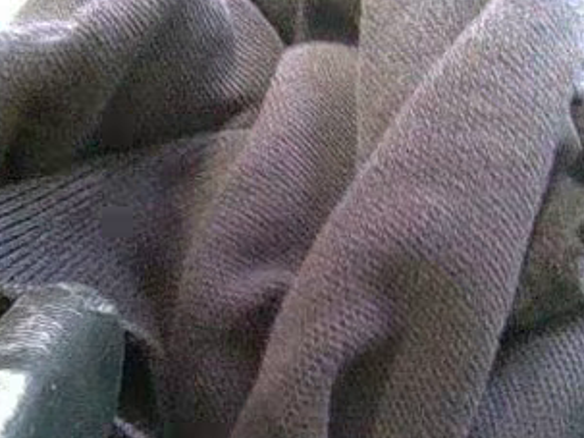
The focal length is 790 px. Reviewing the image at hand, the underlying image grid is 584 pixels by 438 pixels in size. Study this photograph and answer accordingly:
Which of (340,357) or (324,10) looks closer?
(340,357)

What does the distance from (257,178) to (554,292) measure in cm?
4.1

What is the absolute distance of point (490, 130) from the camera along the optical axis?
0.281 feet

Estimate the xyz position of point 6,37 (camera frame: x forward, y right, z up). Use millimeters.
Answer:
(105, -38, 24)

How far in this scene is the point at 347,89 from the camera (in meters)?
0.113

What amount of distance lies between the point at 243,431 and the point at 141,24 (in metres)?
0.057

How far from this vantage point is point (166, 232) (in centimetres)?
10.9

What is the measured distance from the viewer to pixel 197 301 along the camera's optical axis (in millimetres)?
102

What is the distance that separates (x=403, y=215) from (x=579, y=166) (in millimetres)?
23

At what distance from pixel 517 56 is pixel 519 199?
16 mm

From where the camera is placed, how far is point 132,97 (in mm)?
115

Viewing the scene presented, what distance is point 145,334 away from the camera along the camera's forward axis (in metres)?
0.101

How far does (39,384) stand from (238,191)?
41 mm

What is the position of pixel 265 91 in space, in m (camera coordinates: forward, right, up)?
(0.123, -0.004, 0.020)

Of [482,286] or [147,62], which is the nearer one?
[482,286]

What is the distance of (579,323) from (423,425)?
0.024m

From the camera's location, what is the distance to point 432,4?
103mm

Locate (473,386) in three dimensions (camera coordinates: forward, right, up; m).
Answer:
(0.083, 0.019, -0.018)

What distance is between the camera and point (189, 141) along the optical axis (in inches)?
4.65

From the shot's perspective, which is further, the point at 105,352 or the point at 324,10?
the point at 324,10

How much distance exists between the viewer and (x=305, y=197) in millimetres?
106
